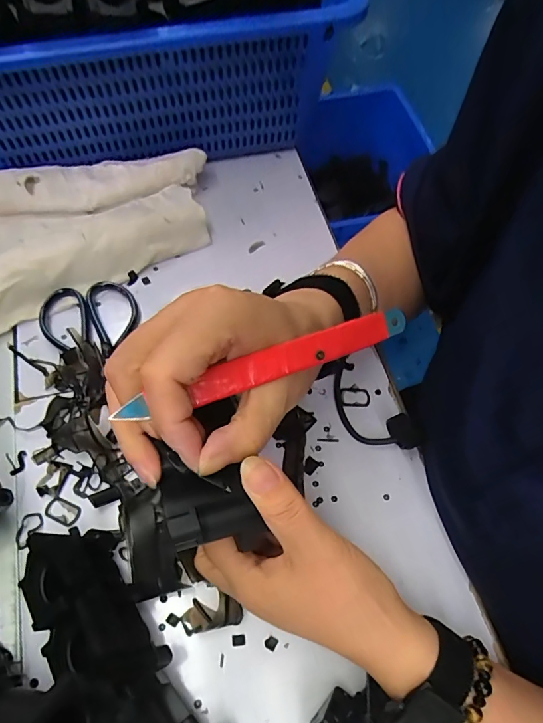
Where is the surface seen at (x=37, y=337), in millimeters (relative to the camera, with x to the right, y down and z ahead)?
(-201, -11, 386)

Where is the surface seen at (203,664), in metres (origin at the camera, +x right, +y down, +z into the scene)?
(-0.044, 0.192, 0.228)

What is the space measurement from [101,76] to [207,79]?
8.8 centimetres

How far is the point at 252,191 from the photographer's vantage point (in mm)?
513

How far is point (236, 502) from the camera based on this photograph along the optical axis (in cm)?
19.7

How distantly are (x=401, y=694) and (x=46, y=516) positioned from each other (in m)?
0.259

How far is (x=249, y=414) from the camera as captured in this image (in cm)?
20.4

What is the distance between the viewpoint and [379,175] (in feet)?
4.793

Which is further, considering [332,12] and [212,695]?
[332,12]

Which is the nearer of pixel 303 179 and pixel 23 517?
pixel 23 517

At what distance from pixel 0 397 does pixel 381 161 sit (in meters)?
1.350

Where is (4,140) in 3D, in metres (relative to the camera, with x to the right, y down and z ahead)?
(-0.238, -0.178, 0.449)

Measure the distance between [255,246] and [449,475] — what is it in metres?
0.290

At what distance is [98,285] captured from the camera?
0.414 metres

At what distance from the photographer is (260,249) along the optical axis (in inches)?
18.15

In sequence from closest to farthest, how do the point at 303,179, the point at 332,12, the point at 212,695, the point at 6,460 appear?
the point at 212,695, the point at 6,460, the point at 332,12, the point at 303,179

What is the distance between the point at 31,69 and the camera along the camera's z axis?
399mm

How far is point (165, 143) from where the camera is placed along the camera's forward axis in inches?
19.42

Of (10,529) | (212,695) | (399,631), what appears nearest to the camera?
(399,631)

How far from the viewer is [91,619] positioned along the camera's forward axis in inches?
7.56

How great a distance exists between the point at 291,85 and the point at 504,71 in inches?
10.53

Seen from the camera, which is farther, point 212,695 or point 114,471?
point 114,471

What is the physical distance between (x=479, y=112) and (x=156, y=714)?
1.184 feet
